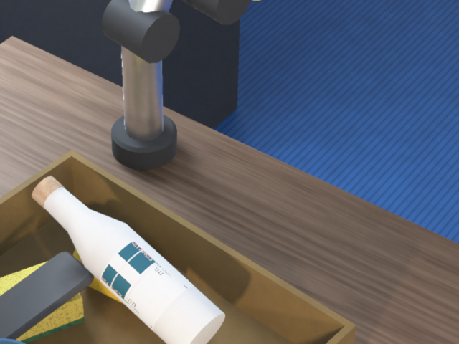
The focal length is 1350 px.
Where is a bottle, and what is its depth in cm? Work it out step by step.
Position in the image: (133, 269)
Edge pixels: (38, 184), (208, 340)
Size in the image = √((208 − 38)² + (340 − 184)²) = 231 px
Physical size ≈ 23.5 cm
Depth = focal length × physical size ÷ size in the image = 1350 × 23.5 ÷ 231 = 137.3 cm
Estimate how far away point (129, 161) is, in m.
1.606
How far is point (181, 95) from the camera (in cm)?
281.8
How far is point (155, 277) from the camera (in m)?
1.318
